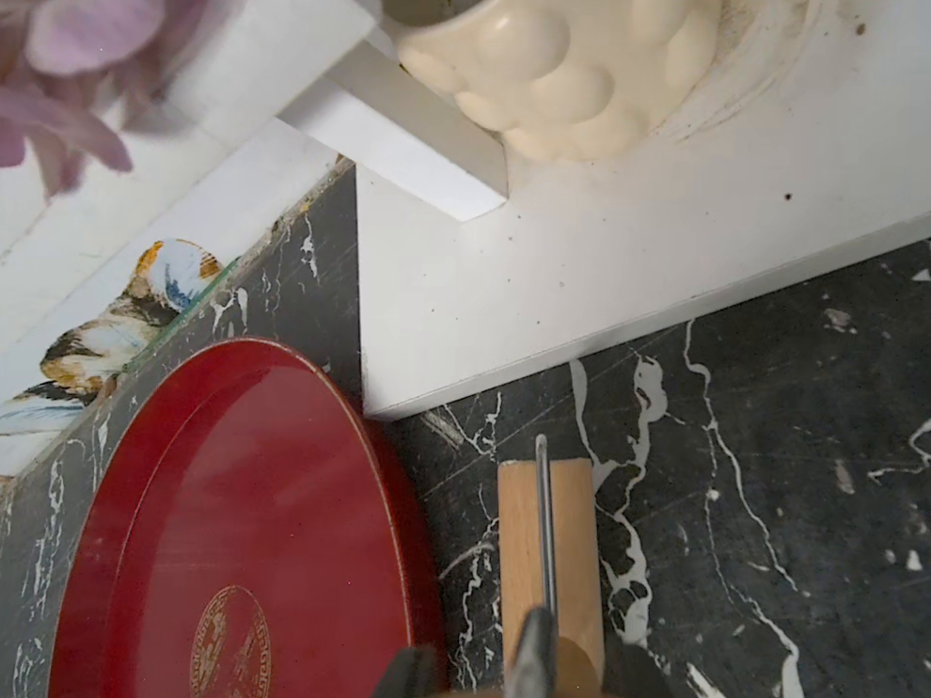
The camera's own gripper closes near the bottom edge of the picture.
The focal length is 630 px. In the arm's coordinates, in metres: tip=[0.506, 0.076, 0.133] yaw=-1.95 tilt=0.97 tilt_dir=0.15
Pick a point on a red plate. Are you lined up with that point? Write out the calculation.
Red plate: pixel (233, 526)
Spot straight below the gripper: (525, 676)
Gap right in the picture ≈ -0.276 m
Gap up in the picture ≈ 0.025 m
Picture right, in the arm's axes = (cos(yaw), sin(yaw)) = (cos(-1.95), sin(-1.95)) = (-0.370, -0.929)
Picture up, in the arm's axes = (-sin(yaw), cos(yaw)) = (0.929, -0.370)
Move = gap right · picture right + gap up · picture up = -0.276 · (-0.370, -0.929) + 0.025 · (0.929, -0.370) = (0.125, 0.247) m
Goal = tip + move = (0.506, 0.076) + (0.125, 0.247) = (0.631, 0.323) m
Distance to move = √(0.125² + 0.247²) = 0.277 m
Lined up (within 0.02 m)? 0.277 ≥ 0.02, so no
